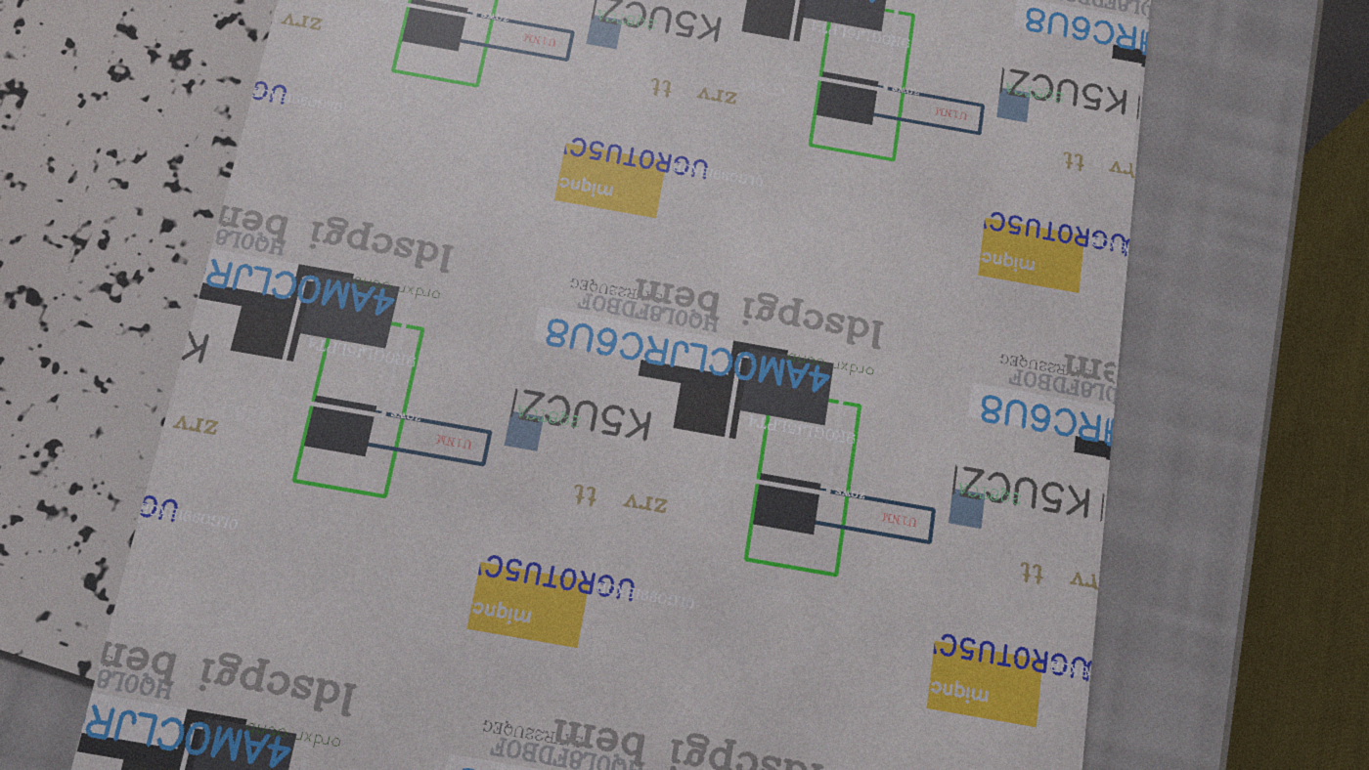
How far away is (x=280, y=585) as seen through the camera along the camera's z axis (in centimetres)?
23.0

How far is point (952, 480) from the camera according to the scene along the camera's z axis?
24.1cm

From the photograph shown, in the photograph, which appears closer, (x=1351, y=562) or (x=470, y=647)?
(x=470, y=647)

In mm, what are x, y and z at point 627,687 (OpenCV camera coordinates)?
(-9, 47, 229)

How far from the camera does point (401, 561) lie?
0.232 metres

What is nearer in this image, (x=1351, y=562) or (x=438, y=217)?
(x=438, y=217)

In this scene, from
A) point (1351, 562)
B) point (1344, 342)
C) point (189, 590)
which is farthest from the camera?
point (1344, 342)

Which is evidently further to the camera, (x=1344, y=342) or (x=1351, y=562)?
(x=1344, y=342)

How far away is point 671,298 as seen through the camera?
0.246m

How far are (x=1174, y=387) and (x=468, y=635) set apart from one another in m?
0.135

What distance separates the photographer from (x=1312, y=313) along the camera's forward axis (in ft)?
3.028

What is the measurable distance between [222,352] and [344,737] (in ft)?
0.214

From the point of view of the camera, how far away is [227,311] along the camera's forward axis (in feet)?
0.790

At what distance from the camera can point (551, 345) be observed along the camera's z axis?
0.242 meters

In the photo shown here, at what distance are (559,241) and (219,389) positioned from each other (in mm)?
60

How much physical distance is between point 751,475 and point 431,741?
65 mm

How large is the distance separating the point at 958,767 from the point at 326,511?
4.21 inches

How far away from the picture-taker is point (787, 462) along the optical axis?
24.0cm

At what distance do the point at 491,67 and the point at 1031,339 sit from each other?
0.104m

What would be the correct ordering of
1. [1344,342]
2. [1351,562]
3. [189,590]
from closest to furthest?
[189,590], [1351,562], [1344,342]

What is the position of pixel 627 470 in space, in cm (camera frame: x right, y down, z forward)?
(-0.9, 1.4, 23.8)

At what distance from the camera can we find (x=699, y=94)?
0.256m

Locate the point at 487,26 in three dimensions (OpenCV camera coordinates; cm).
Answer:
(-3.4, -6.3, 25.7)
